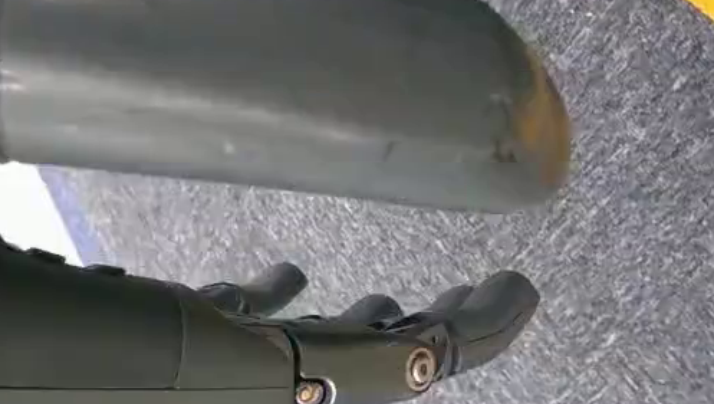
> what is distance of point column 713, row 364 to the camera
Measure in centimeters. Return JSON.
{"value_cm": 52.0}
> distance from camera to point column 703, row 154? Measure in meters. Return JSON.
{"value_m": 0.509}
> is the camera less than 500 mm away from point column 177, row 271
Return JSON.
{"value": false}
